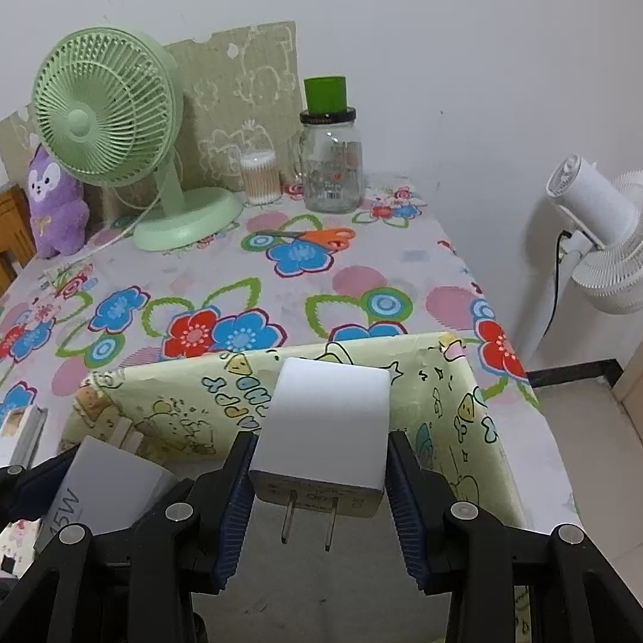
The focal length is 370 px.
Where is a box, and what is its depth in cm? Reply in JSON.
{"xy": [181, 400], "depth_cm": 17.8}
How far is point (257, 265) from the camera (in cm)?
39.8
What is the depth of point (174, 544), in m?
0.066
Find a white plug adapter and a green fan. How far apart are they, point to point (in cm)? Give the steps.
White plug adapter: at (324, 430), depth: about 10.7 cm
Green fan: at (110, 115), depth: about 27.8 cm
Difference across the image: about 34.8 cm
Depth difference = 27.8 - 10.7 = 17.1 cm
Total distance = sqrt(difference across the image^2 + depth difference^2) = sqrt(34.8^2 + 17.1^2) = 38.8 cm
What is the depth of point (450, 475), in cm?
15.3
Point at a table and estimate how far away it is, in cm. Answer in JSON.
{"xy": [265, 275], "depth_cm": 38.3}
